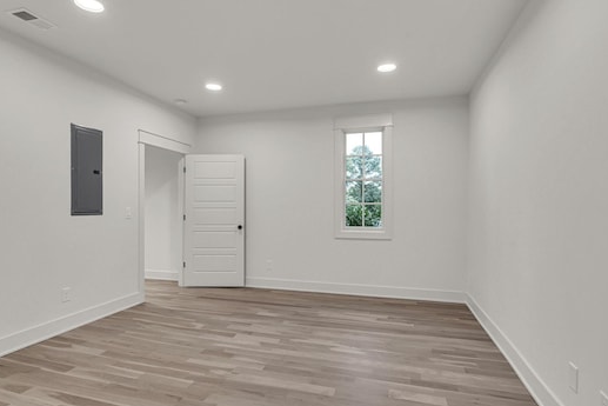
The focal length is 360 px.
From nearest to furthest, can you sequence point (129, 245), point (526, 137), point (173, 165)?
point (526, 137), point (129, 245), point (173, 165)

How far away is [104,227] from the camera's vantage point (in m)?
3.84

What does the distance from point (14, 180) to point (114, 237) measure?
4.09ft

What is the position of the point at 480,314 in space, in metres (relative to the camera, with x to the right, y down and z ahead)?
(1.85, 1.17, 3.84)

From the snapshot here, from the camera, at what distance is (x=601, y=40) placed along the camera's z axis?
5.37 feet

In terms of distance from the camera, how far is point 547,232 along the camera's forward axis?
218 cm

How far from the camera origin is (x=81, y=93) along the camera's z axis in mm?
3561

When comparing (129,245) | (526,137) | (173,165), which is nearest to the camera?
(526,137)

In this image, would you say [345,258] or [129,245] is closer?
[129,245]

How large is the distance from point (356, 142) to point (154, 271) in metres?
3.91

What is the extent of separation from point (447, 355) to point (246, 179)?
3633 millimetres

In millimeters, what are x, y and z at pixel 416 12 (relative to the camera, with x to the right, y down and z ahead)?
(818, -1385, 2655)

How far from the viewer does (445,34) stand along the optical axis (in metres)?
3.01

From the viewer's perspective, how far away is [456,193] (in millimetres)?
4686

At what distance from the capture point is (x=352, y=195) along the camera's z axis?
519 centimetres

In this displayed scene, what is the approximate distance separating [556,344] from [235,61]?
3354mm

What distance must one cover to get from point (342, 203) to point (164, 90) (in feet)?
9.01

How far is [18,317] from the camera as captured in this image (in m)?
2.96

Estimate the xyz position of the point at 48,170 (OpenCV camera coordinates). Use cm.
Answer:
(-233, -30, 322)

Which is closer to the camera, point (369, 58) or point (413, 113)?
point (369, 58)

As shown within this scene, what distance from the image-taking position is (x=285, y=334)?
342cm

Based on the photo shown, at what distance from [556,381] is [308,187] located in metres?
3.65
